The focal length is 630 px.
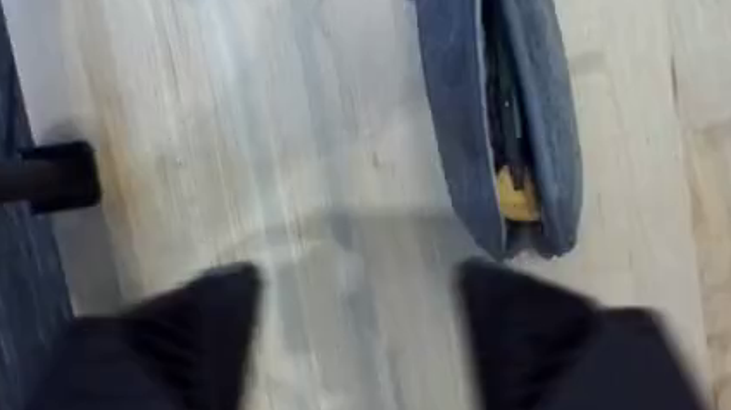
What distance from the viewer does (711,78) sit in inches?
17.20

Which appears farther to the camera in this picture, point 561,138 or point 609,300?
point 609,300

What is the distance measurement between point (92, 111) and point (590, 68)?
0.347m

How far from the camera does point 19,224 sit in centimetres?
122.9

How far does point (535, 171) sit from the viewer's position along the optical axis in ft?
1.209

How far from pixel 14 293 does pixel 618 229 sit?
47.03 inches

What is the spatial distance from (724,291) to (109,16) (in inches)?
18.60

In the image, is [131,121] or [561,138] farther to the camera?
[131,121]

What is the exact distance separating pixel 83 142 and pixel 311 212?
0.550ft

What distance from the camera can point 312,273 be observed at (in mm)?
451

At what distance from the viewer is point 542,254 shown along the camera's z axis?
16.31 inches

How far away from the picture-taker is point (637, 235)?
0.446 meters

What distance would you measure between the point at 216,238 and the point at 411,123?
0.161m

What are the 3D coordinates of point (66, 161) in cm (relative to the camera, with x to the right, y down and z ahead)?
(-20.6, -3.0, 43.3)

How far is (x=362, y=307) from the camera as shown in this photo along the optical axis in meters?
0.452

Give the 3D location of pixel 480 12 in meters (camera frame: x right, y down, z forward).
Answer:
(0.063, -0.106, 0.354)

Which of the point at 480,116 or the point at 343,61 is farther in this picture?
the point at 343,61

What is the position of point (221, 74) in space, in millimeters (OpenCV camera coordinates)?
(-100, -90, 442)

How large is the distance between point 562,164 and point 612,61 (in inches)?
4.53

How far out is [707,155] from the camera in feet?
1.446

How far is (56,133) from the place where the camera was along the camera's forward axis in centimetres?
44.6
